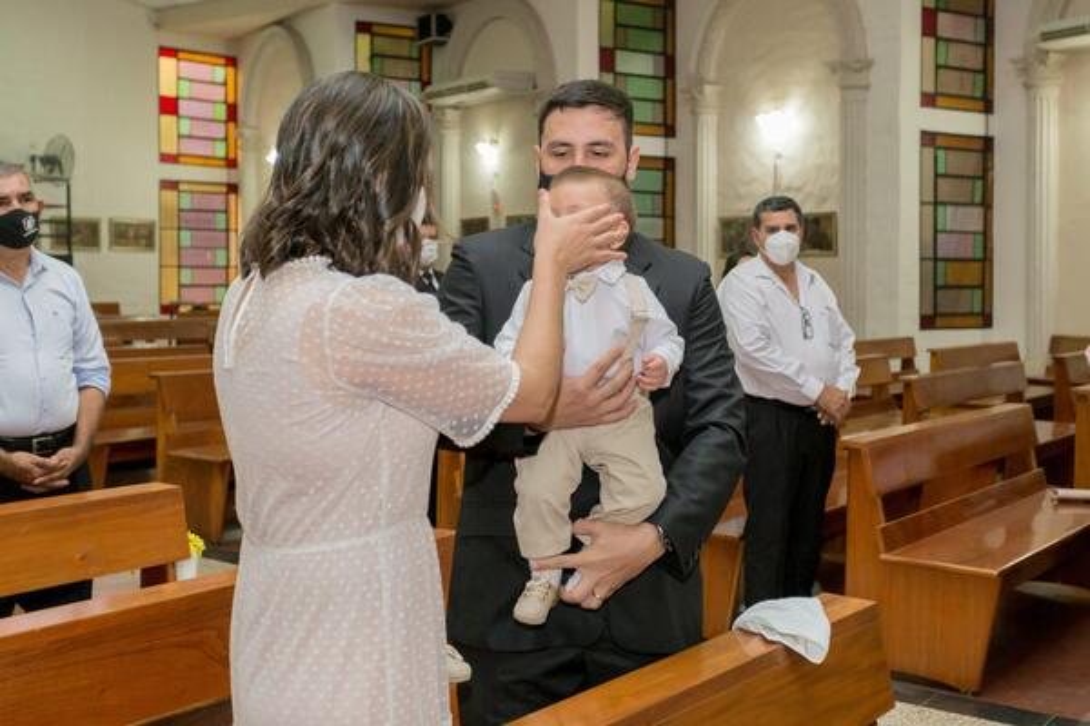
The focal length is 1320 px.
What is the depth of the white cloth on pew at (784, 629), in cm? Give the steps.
Opposite edges: (736, 617), (827, 656)
Actual size ≈ 17.2 cm
Apparent size = √((827 − 736)² + (656 − 617)²) = 99 px
Depth = focal length × actual size / apparent size = 1320 × 17.2 / 99 = 229.3 cm
